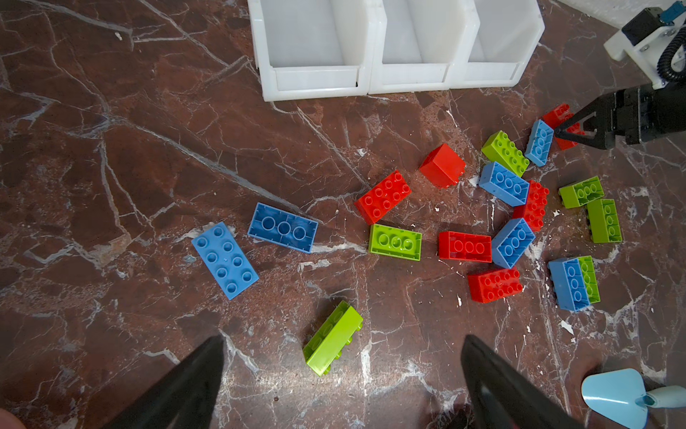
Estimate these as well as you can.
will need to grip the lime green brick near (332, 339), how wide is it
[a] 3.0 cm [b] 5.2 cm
a
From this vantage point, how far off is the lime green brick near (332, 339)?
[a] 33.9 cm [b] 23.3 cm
b
